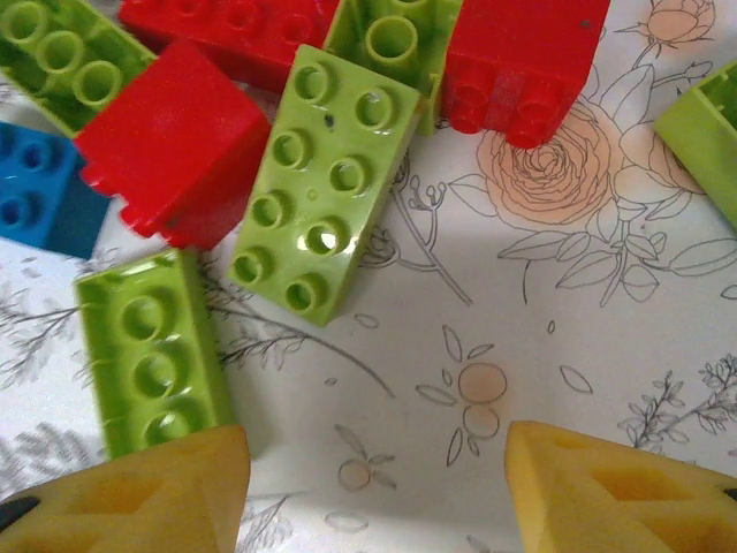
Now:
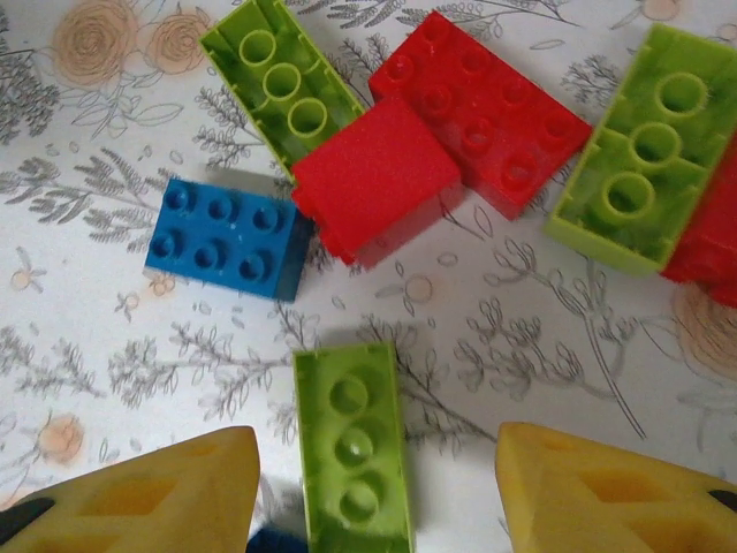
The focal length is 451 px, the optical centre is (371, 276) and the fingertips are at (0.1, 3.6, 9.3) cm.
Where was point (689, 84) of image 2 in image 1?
out of view
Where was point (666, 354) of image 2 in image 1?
[479, 212]
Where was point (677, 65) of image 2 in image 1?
out of view
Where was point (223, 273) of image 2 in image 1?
out of view
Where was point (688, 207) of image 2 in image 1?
[447, 36]
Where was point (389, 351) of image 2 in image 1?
[183, 260]
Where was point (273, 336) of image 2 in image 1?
[70, 280]
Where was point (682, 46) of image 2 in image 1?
out of view
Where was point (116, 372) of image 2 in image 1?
out of view
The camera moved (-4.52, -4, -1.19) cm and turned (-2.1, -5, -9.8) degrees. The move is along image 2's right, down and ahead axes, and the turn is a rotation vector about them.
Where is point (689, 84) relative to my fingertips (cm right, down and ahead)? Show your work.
In image 1: out of view, so can't triangulate
Estimated depth ≈ 12.3 cm
Right of the camera = (x − centre x) × depth ÷ focal length = (689 − 371) × 12.3 ÷ 451 = 8.7 cm
Down from the camera = (y − centre y) × depth ÷ focal length = (84 − 276) × 12.3 ÷ 451 = -5.2 cm
Offset = (right, down, depth) − fingertips = (8.7, -5.2, 12.3) − (0.1, 3.6, 9.3) = (8.6, -8.8, 3.0) cm
Between the fingers? no
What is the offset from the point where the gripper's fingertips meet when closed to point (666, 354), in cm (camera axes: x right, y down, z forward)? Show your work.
In image 1: (479, 212)
Lens distortion: small
Corrected for the turn = (479, 212) rotated by (2.1, 5, 9.8) degrees = (533, 217)
Disparity in y = 217 − 354 = -137 px
Pixels from centre = 217 − 276 = -59 px
Depth = (focal length × move down − pixels from centre × move ahead) ÷ disparity = (451 × (-4) − (-59) × (-1.19)) ÷ (-137) = (-1804 − 70.21) ÷ (-137) = -1874.21 ÷ (-137) = 13.7 cm
Right of the camera = (x − centre x) × depth ÷ focal length = (666 − 371) × 13.7 ÷ 451 = 9.0 cm
Down from the camera = (y − centre y) × depth ÷ focal length = (354 − 276) × 13.7 ÷ 451 = 2.4 cm
Offset = (right, down, depth) − fingertips = (9.0, 2.4, 13.7) − (0.1, 3.6, 9.3) = (8.9, -1.2, 4.4) cm
Between the fingers? no
